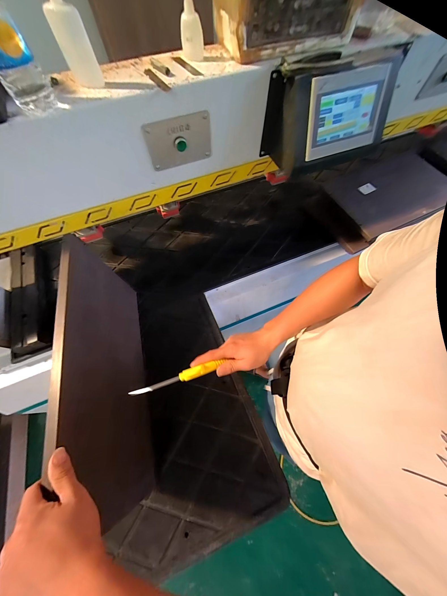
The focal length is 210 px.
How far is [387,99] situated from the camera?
53.0cm

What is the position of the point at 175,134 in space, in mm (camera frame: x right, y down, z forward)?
(-107, -365, 477)

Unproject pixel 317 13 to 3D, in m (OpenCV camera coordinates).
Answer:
(0.194, -0.587, 0.442)

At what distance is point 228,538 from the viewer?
1.539 feet

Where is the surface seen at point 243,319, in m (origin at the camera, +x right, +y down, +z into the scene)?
(0.082, 0.090, 0.897)

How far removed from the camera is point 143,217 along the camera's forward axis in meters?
0.874

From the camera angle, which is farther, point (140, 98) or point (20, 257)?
point (20, 257)

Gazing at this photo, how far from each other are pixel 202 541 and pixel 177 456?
6.58 inches

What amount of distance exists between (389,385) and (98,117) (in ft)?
2.064

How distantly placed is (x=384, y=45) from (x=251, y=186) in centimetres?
53.0

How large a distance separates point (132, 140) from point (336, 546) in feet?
5.975

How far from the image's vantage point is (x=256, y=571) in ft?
3.535

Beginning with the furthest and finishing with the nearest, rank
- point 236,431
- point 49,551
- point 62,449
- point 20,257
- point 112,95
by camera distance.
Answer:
1. point 20,257
2. point 236,431
3. point 112,95
4. point 62,449
5. point 49,551

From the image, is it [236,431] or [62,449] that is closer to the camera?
[62,449]

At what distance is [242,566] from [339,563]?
47.1 centimetres

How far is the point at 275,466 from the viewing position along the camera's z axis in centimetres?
52.0

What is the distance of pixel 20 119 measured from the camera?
36.8 cm

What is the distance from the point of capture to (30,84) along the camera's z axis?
34.2 centimetres

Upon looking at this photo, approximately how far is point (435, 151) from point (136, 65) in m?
1.251

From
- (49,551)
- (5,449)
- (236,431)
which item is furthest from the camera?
(5,449)

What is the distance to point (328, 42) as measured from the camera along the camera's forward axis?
18.57 inches

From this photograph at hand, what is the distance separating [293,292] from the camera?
893mm

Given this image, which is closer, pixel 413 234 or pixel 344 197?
pixel 413 234
